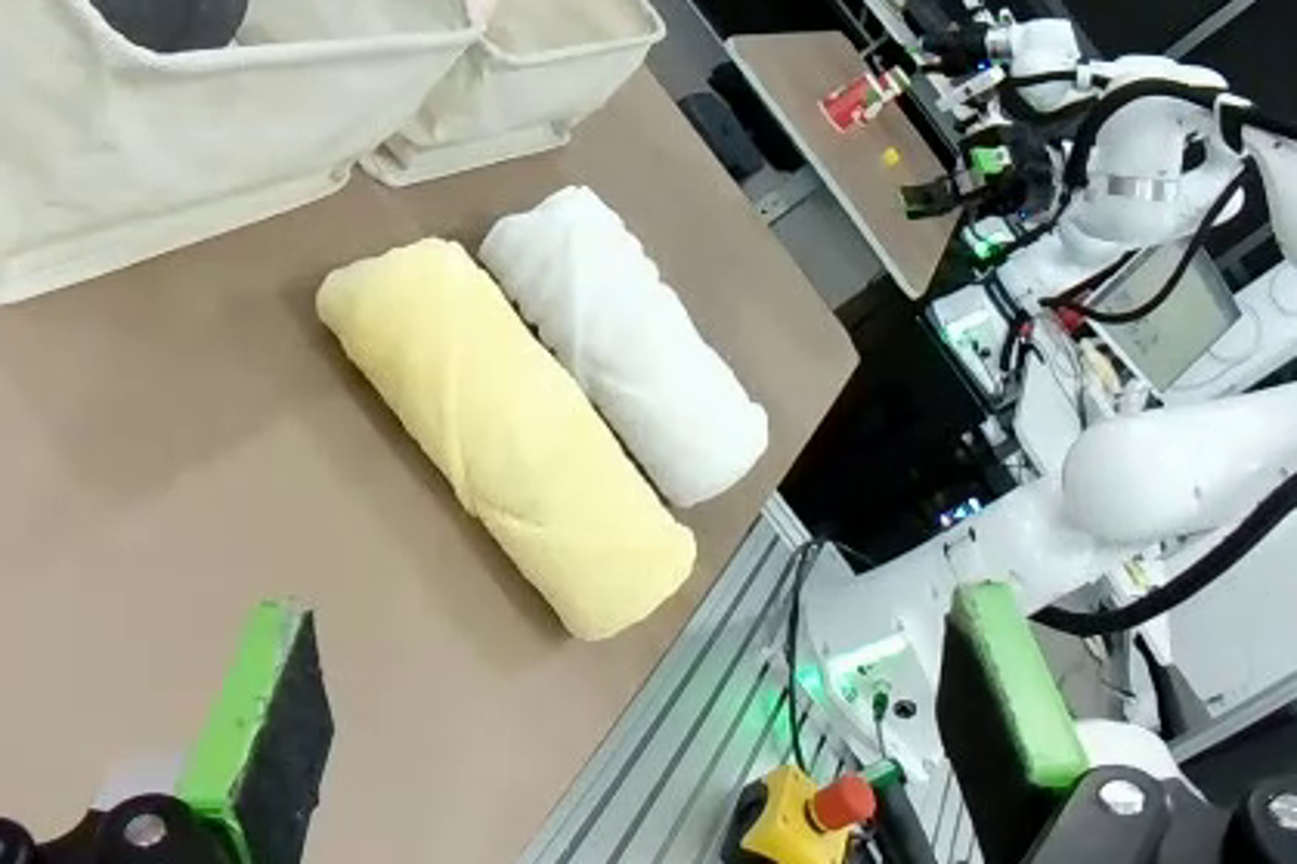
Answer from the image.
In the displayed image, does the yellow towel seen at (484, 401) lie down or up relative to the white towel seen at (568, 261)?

Down

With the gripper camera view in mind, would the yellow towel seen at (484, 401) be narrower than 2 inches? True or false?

False

